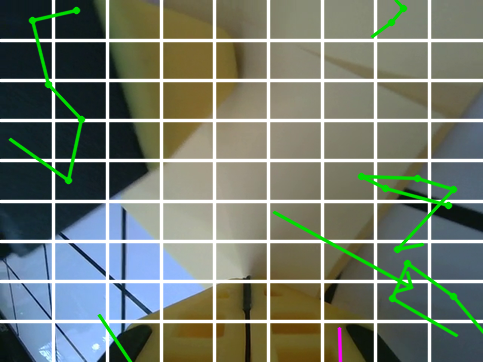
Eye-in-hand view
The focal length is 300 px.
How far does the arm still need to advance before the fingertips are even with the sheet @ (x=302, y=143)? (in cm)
approximately 1.0 centimetres

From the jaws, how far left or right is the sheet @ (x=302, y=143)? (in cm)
1.5 centimetres to the right

